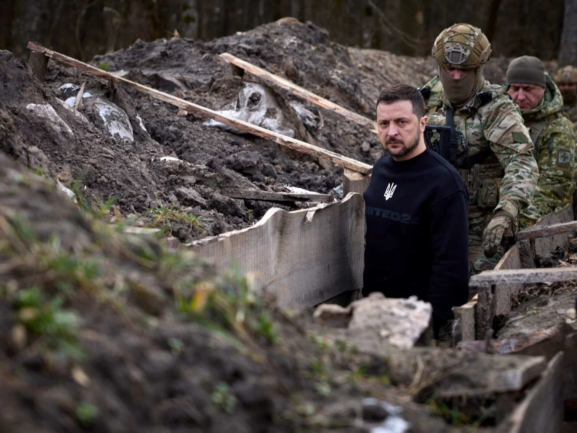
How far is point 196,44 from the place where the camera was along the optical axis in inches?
380

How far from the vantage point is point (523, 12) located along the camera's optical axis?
17500 millimetres

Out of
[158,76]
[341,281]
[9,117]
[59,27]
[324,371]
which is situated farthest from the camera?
[59,27]

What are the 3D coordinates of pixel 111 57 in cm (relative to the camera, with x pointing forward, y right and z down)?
(912, -210, -189)

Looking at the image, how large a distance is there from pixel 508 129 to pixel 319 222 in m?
1.71

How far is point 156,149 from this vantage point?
5922 mm

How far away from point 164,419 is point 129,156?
3.43m

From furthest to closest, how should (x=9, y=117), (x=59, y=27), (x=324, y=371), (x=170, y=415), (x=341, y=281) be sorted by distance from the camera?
1. (x=59, y=27)
2. (x=341, y=281)
3. (x=9, y=117)
4. (x=324, y=371)
5. (x=170, y=415)

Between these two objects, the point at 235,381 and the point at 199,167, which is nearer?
the point at 235,381

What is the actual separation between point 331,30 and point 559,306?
11593 mm

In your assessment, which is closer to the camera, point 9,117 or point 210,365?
point 210,365

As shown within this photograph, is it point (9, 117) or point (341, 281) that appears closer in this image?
point (9, 117)

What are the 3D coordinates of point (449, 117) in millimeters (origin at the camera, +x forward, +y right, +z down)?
(6012, 1258, -771)

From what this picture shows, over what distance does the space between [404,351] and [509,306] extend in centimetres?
254

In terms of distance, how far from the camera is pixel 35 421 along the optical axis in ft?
6.40

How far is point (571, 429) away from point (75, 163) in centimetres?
324

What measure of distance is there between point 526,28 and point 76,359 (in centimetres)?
1728

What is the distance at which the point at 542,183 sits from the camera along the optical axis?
752 cm

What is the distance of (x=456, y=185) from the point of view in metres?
4.67

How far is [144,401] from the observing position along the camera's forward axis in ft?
7.22

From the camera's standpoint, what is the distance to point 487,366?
294cm

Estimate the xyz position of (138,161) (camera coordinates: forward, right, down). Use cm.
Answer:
(537, -104, -39)

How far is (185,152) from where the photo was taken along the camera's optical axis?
6.18m
